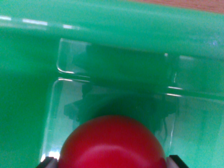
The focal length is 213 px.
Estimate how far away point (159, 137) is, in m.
0.19
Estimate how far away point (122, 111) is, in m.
0.19
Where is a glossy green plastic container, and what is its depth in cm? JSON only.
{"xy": [31, 105], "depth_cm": 16.4}
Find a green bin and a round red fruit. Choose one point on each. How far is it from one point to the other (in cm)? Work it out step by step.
Green bin: pixel (115, 66), depth ≈ 18.1 cm
Round red fruit: pixel (112, 143), depth ≈ 12.4 cm
Gap across the image ≈ 5.0 cm
Depth gap = 18.1 - 12.4 = 5.7 cm
Distance = √(gap across the image² + depth gap²) = √(5.0² + 5.7²) = 7.6 cm
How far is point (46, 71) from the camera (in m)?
0.18
